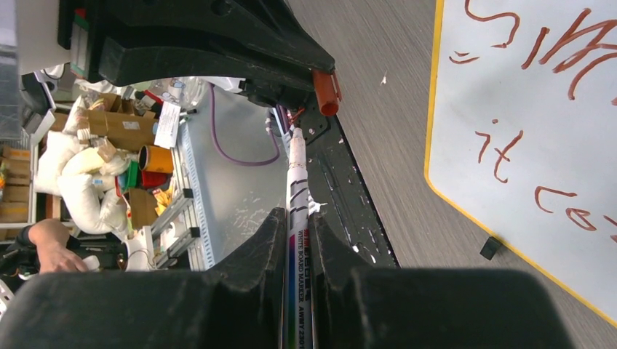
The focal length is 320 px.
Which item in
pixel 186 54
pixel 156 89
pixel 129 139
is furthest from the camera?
pixel 129 139

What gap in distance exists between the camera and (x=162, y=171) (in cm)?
265.8

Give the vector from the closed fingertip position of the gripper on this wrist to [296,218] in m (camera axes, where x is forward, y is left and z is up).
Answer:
(-0.016, 0.000, 0.001)

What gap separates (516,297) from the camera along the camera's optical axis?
0.104 ft

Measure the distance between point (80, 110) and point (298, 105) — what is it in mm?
3157

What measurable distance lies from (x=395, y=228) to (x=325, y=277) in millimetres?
406

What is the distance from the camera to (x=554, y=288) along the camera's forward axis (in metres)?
0.32

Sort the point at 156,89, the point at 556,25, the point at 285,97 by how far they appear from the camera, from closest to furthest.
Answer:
the point at 556,25
the point at 285,97
the point at 156,89

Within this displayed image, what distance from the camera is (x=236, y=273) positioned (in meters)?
0.07

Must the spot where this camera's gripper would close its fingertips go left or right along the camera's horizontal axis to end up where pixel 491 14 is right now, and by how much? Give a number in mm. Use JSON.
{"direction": "right", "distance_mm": 126}

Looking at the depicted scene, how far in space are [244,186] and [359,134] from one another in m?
0.32

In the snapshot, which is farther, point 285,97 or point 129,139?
point 129,139

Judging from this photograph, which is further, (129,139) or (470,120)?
(129,139)

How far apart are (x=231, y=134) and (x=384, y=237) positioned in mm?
469

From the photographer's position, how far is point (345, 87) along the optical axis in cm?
53.5

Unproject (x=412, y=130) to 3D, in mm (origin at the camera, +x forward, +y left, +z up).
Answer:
(447, -153, 69)

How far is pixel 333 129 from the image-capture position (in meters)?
0.55

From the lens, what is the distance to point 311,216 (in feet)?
0.44

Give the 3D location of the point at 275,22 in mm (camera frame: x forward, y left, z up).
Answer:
(172, 16, 86)

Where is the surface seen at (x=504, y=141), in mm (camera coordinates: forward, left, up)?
(257, -165, 31)

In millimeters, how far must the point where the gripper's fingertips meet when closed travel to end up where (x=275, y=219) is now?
25

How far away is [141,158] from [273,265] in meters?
2.97

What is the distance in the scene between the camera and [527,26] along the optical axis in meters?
0.19

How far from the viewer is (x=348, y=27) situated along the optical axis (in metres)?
0.54

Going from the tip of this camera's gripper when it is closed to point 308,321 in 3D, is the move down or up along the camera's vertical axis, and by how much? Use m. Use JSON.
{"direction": "down", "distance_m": 0.029}

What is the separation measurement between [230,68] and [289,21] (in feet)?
0.17
